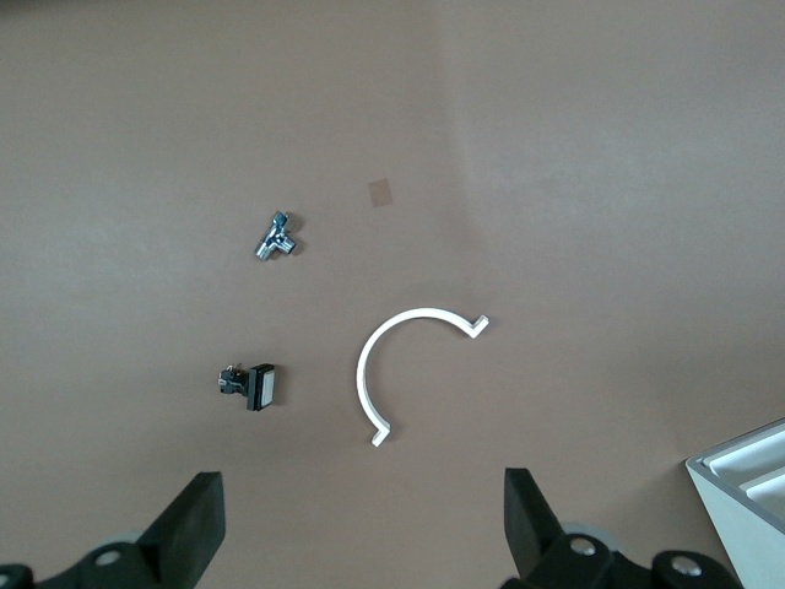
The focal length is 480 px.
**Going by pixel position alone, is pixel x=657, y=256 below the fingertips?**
nope

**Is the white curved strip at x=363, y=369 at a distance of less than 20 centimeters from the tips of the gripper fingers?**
nope

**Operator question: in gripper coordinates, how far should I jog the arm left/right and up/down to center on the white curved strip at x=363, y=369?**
left: 2.9 centimeters and down: 5.4 centimeters

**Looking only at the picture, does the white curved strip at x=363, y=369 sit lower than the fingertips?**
nope

